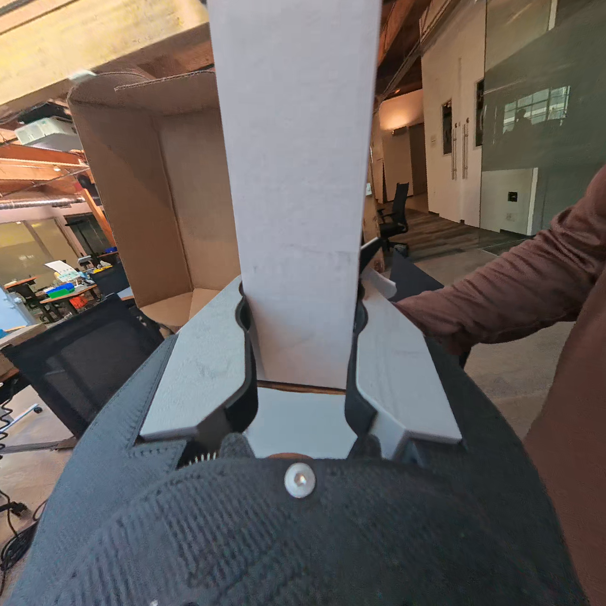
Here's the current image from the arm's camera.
depth reading for the point at (498, 179) (centimeters): 338
the point at (592, 508) distance to camera (centimeters): 20
camera depth of the point at (578, 422) (centimeters): 22
